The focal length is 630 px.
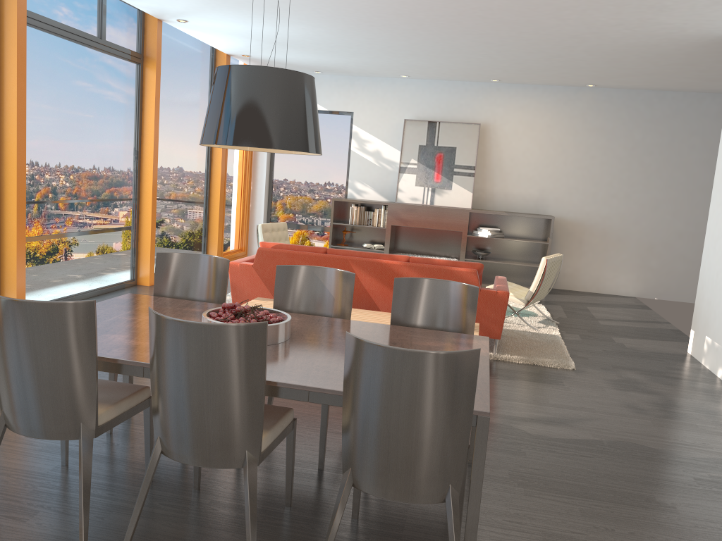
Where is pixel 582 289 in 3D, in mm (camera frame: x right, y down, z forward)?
(3508, 383, 9922)

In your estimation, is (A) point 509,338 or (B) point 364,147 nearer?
(A) point 509,338

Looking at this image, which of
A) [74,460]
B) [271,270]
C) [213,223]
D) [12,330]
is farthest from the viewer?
[213,223]

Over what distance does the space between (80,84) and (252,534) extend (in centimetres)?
544

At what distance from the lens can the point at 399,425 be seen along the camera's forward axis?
212cm

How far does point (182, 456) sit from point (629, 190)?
29.2ft

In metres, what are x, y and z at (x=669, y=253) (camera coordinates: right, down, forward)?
(4.74, -0.17, 9.60)

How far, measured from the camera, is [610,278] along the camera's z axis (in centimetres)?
982

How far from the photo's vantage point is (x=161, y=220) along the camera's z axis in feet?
26.8

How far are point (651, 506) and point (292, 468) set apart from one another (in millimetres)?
1810

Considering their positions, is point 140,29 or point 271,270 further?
point 140,29

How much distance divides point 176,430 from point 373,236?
811 cm

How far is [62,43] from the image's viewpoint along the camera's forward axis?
19.6 ft

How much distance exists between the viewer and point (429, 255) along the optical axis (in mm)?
9660

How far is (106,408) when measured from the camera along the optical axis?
2607mm

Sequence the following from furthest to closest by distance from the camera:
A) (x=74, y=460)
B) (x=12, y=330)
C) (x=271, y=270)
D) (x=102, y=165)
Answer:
(x=102, y=165), (x=271, y=270), (x=74, y=460), (x=12, y=330)

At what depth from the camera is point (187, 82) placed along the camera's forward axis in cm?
847

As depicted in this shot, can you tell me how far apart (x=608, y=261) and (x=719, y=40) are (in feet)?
13.7

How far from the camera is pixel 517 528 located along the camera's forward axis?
2821 millimetres

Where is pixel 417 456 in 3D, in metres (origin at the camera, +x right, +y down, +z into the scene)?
(0.19, 0.66, 2.15)

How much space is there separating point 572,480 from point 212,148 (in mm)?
7448

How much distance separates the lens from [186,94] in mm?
8470

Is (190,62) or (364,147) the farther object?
(364,147)
